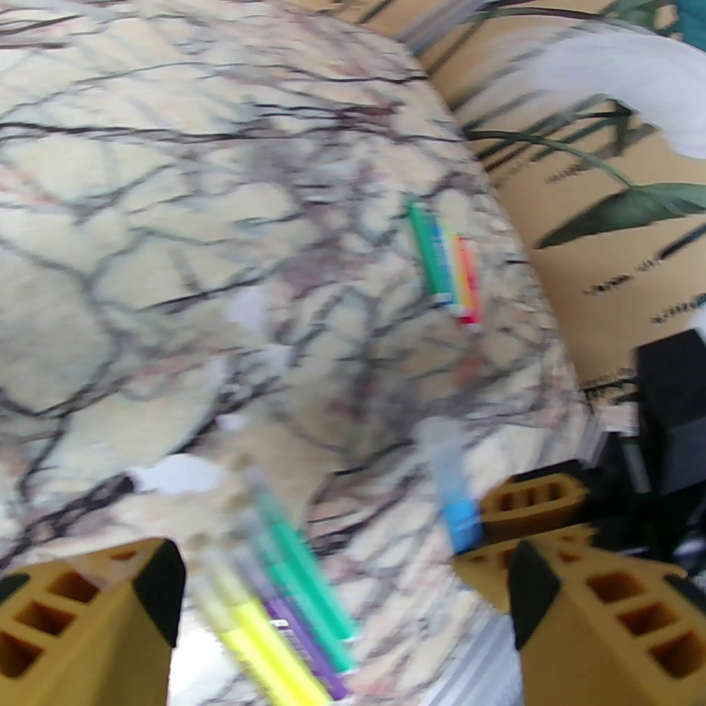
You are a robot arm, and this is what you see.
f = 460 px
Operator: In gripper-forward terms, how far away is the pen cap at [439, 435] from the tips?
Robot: 6 centimetres
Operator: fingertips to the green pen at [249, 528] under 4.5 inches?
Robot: no
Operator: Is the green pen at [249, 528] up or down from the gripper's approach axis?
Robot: down
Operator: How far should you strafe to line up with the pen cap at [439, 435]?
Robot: 4 centimetres right
